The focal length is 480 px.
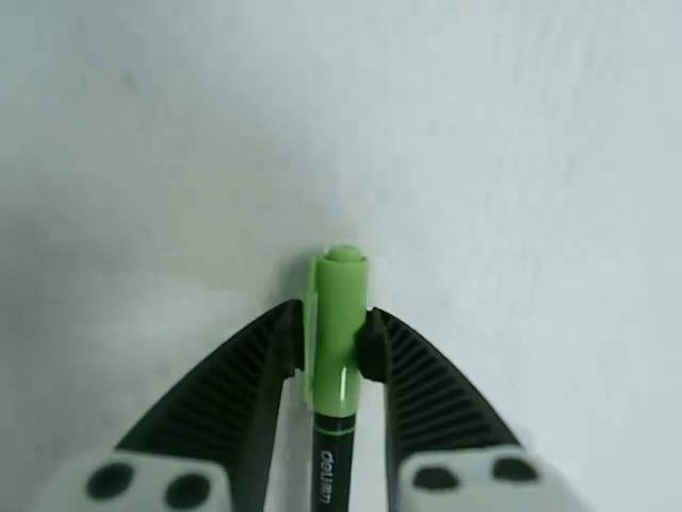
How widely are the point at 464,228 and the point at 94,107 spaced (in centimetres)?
11.1

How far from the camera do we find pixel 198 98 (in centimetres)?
13.3

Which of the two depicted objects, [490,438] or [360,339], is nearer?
[490,438]

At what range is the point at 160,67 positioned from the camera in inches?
5.13

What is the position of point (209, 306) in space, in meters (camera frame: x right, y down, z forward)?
(-0.044, 0.016, 0.149)

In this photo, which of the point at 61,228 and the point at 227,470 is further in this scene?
the point at 61,228

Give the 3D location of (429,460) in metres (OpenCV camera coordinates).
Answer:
(0.013, 0.034, 0.080)

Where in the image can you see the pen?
(341, 289)

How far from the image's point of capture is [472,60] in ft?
0.44

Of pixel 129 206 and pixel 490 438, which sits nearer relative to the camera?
pixel 490 438

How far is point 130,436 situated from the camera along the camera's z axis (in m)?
0.09

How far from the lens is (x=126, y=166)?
0.14 meters

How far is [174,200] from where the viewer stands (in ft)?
0.46

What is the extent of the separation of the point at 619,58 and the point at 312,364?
0.12 meters

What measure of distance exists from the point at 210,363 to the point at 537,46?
0.12 m

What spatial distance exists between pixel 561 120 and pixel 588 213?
3.0 centimetres

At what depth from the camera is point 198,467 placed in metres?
0.07

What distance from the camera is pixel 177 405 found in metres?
0.10
